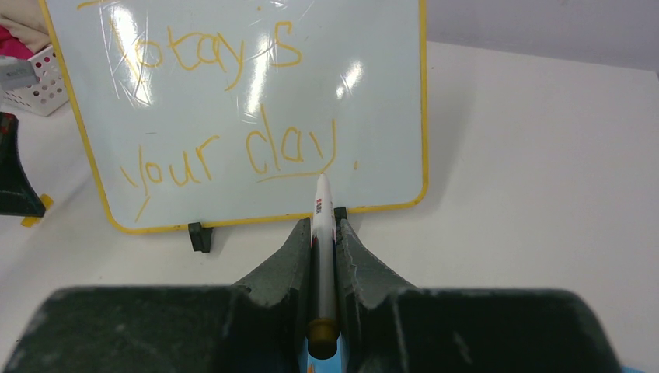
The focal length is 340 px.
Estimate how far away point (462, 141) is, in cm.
45.3
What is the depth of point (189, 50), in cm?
31.4
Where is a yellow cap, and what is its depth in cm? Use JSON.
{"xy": [323, 326], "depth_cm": 9.1}
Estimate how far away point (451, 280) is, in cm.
34.3
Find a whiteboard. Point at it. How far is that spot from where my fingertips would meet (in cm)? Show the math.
Where the fingertips would meet: pixel (324, 225), depth: about 15.0 cm
Whiteboard: pixel (241, 96), depth: about 32.8 cm
Forward = object depth - fingertip depth = 32.8 - 15.0 = 17.8 cm
Right of the fingertips: about -8.3 cm
Down from the fingertips: about -10.6 cm
Total distance = sqrt(forward^2 + right^2 + down^2) = sqrt(17.8^2 + (-8.3)^2 + (-10.6)^2) = 22.3 cm
